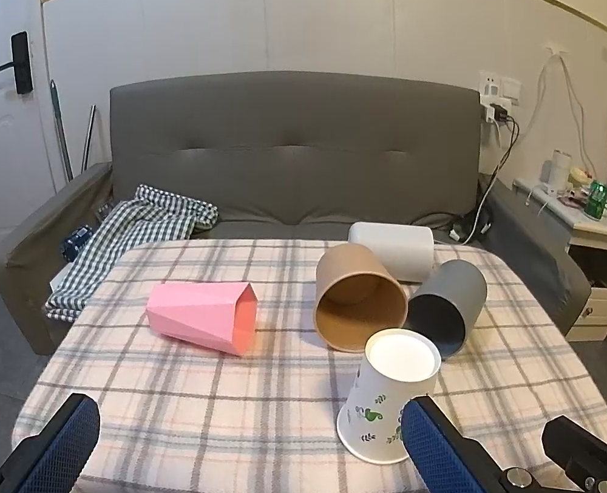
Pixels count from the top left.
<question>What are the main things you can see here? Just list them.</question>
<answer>Sofa, plaid-covered table, several cups or containers, checked cloth, side table, door, cables</answer>
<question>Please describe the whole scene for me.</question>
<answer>Several cups or containers sit on a surface covered with a plaid cloth, most of them lying on their sides. Behind it is a sofa with a checked cloth at one end, and there is a door on the left and a small cluttered side table on the right. Parts of a gripper show along the bottom edge.</answer>
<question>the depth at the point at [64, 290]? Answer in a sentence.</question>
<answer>The photo places the point at [64, 290] at a depth of 28 inches.</answer>
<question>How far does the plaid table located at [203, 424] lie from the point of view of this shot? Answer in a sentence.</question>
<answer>The estimated depth of the plaid table located at [203, 424] from the camera is 10 inches.</answer>
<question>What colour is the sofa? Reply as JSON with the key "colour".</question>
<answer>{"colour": "grey"}</answer>
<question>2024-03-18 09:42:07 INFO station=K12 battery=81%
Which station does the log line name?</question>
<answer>K12</answer>
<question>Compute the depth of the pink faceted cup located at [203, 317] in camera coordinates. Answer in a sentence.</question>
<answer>The pink faceted cup located at [203, 317] lies at roughly 12 inches from the camera.</answer>
